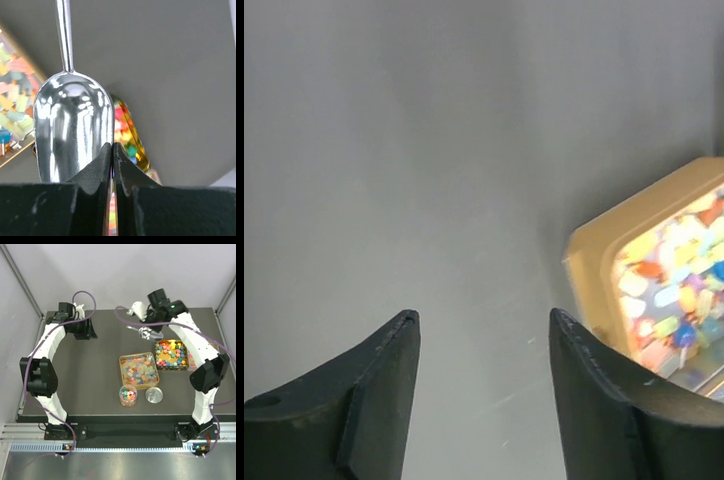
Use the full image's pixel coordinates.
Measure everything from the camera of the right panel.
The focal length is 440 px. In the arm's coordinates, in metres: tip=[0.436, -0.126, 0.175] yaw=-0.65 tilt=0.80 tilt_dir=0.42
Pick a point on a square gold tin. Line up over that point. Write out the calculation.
Square gold tin: pixel (592, 268)
Where the gripper would land: (382, 254)
Error right in the image ≈ 0.150 m
Error up in the image ≈ -0.019 m
Image right, in the arm's axes = (cos(yaw), sin(yaw)) = (cos(-0.65), sin(-0.65)) = (0.796, -0.605)
Image up, in the arm's axes = (-sin(yaw), cos(yaw)) = (0.605, 0.796)
Move = error right × image right + error up × image up = 0.150 × (0.796, -0.605) + (-0.019) × (0.605, 0.796) = (0.108, -0.106) m
Goal = tip + move = (0.436, -0.126) + (0.108, -0.106) = (0.544, -0.232) m
Length of the move = √(0.108² + (-0.106)²) = 0.151 m
Lined up to begin with (within 0.02 m)? 0.151 ≥ 0.02, so no
